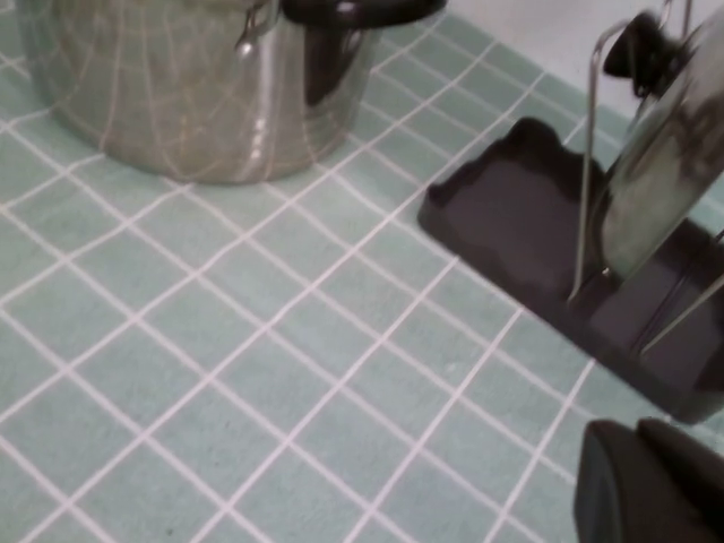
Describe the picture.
A shiny metal pot and a dark tray with a wire rack sit on a green tiled countertop with pale grout lines.
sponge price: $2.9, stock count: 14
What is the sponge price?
The sponge price is $2.9.
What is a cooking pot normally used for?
It is normally used for cooking food such as soups, stews or pasta.
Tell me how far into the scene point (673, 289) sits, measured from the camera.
42.4 cm
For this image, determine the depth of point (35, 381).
29.2 cm
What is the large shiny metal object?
It is a metal cooking pot with a dark handle.
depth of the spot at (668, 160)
27.5 cm
